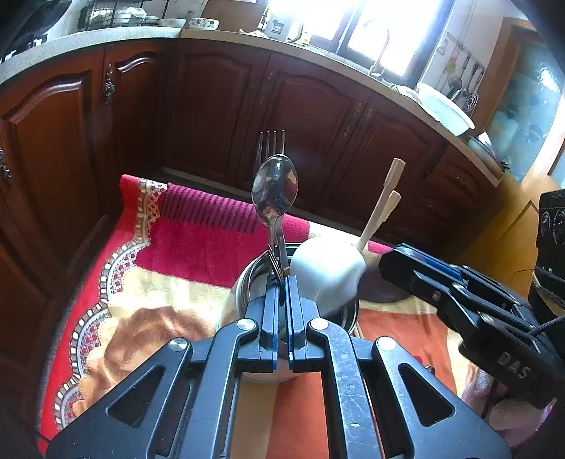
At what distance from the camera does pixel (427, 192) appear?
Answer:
About 35.1 inches.
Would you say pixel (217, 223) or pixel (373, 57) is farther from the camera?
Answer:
Pixel (373, 57).
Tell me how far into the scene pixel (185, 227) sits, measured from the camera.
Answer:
About 10.1 inches.
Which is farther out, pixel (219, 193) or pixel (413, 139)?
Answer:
Pixel (219, 193).
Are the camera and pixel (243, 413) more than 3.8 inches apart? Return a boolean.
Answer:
True
